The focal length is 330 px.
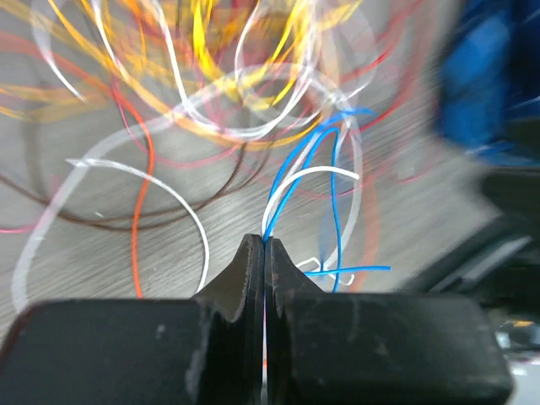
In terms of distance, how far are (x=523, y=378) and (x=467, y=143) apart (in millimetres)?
322

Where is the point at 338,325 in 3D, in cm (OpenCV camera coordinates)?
(0.7, 1.2, 3.3)

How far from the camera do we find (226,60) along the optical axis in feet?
0.750

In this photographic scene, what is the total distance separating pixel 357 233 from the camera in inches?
11.52

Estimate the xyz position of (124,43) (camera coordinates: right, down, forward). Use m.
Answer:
(-0.091, -0.100, 0.204)

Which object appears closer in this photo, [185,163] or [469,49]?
[185,163]

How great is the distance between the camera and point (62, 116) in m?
0.197

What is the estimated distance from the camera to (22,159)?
191mm

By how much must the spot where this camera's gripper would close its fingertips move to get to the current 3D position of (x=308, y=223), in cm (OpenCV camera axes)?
(3.4, -0.3, 12.2)

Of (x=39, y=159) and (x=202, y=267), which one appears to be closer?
(x=39, y=159)

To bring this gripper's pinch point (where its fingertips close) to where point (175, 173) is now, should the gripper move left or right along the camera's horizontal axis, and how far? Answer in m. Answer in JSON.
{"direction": "left", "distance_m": 0.061}

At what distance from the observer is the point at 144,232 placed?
0.726 ft

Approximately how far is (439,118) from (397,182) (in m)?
0.076

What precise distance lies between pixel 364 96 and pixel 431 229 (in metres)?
0.150

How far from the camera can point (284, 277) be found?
9.5cm

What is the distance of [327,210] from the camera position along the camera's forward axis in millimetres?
278

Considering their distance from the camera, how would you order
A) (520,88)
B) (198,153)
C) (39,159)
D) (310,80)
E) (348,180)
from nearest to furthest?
(39,159) < (198,153) < (310,80) < (348,180) < (520,88)

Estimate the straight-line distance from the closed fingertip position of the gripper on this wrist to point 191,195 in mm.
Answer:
101

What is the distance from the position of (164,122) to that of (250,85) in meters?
0.067

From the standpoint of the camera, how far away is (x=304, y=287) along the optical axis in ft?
0.289

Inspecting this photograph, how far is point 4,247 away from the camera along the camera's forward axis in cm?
19.1

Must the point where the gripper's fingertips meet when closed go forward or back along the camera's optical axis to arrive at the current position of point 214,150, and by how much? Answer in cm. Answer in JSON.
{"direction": "forward", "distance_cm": 8.6}

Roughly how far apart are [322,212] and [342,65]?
12.2 centimetres

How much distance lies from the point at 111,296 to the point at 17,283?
0.053m

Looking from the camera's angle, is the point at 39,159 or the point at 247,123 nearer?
the point at 39,159

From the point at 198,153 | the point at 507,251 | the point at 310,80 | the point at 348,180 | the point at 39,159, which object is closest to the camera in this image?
the point at 39,159

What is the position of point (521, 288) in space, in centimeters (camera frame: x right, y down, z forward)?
(26.4, 9.0, 34.6)
